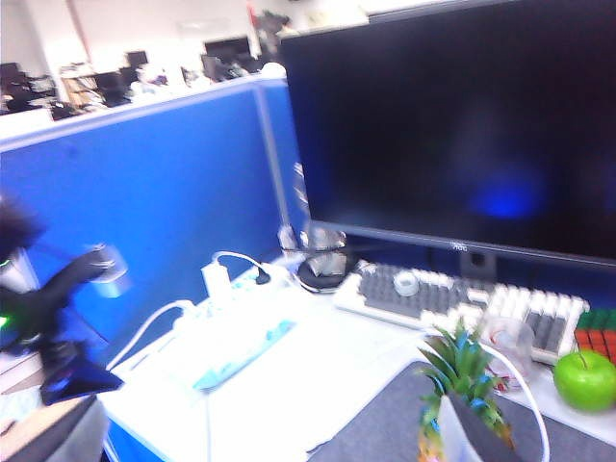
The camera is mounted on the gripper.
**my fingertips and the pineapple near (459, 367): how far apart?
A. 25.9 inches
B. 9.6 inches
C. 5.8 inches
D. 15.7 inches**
D. 15.7 inches

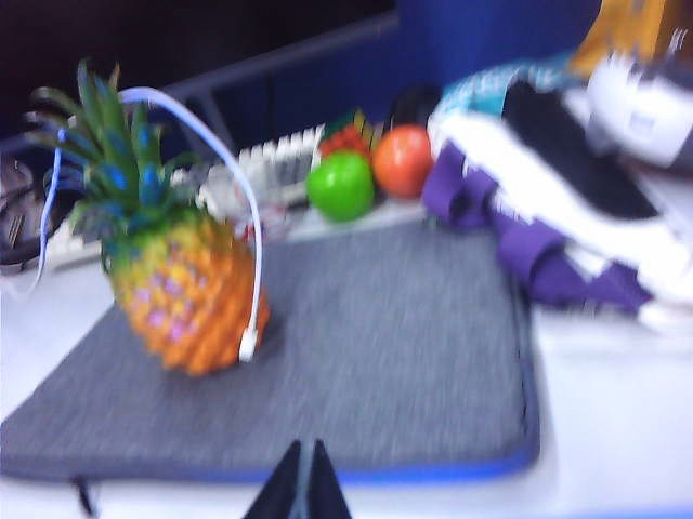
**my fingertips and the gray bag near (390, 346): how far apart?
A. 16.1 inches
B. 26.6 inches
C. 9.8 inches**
C. 9.8 inches

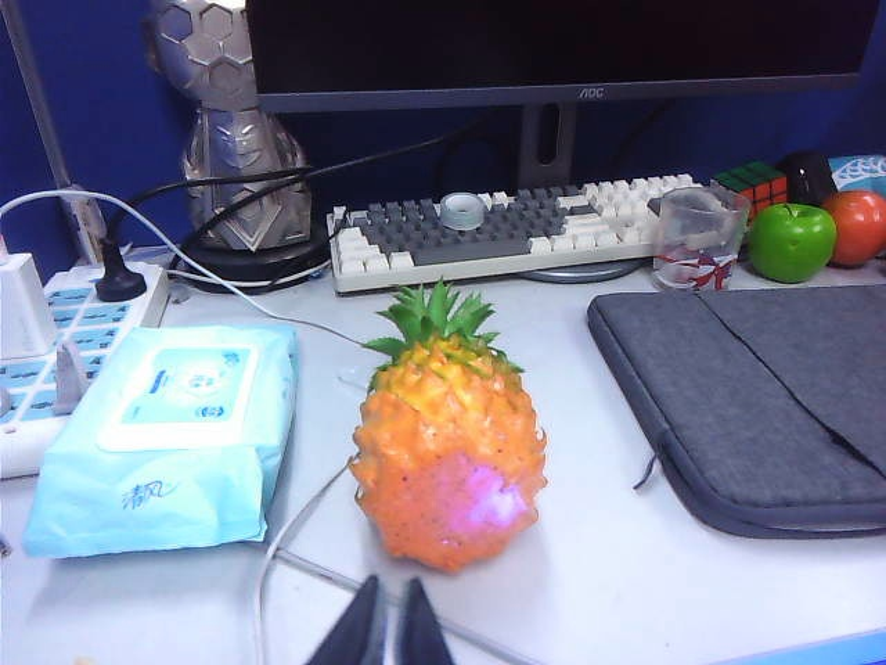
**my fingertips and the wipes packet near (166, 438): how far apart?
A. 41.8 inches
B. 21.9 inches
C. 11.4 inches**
C. 11.4 inches

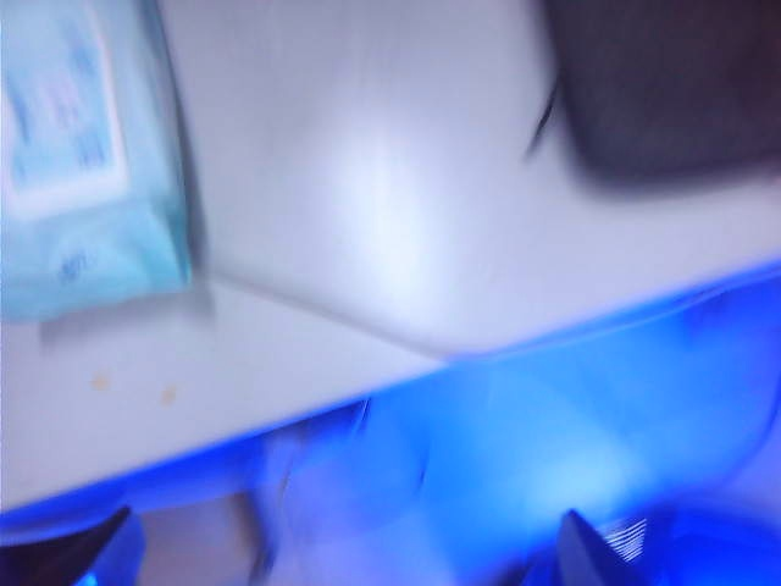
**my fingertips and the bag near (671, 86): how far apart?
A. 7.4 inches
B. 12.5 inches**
B. 12.5 inches

